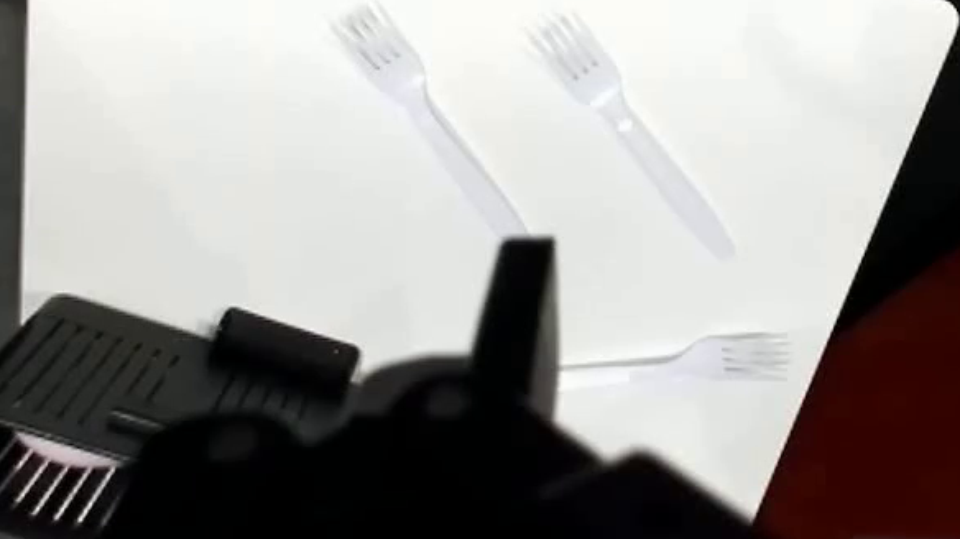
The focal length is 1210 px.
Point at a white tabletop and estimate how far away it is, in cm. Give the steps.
Pixel: (166, 48)
Edge pixels: (27, 16), (856, 270)
Size in the image = sqrt((856 - 27)**2 + (270 - 16)**2) = 867 px
True size ~ 43.3 cm
Distance = focal length * true size / size in the image = 1210 * 43.3 / 867 = 60.4 cm
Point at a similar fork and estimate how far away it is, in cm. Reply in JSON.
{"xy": [669, 178], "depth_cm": 62.7}
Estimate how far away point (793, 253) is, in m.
0.644
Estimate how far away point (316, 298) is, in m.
0.639
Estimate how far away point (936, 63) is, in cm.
61.4
